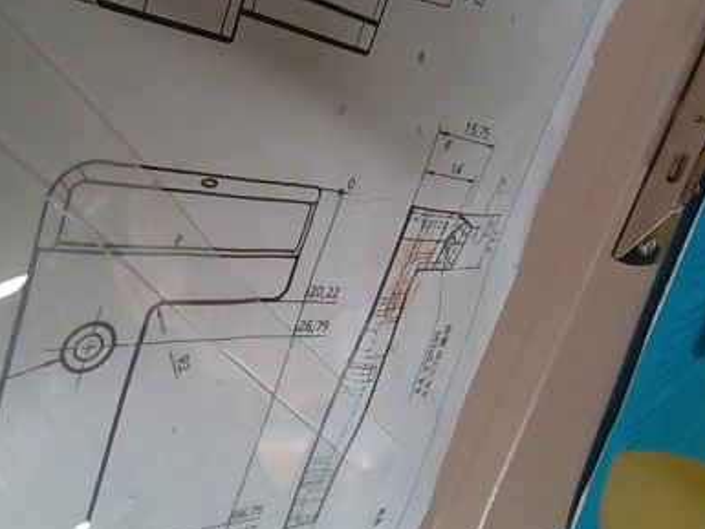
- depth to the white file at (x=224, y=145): 9.7cm
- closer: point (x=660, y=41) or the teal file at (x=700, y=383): point (x=660, y=41)
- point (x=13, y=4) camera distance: 7.0cm
